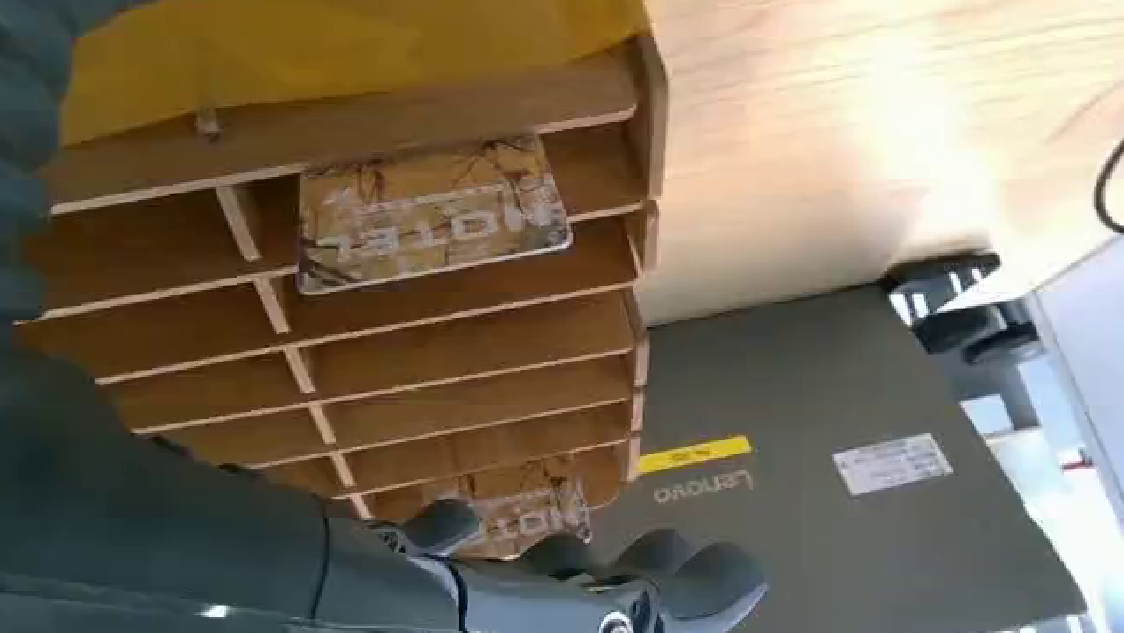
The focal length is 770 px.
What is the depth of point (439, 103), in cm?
17.8
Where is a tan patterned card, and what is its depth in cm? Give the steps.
Position in the image: (432, 213)
Opposite edges: (300, 235), (558, 189)
Size in the image = √((558 − 300)² + (235 − 189)²) = 262 px
True size ≈ 5.5 cm
Distance = focal length × true size ÷ size in the image = 770 × 5.5 ÷ 262 = 16.2 cm
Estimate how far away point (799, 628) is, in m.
0.417
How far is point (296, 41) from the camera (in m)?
0.170
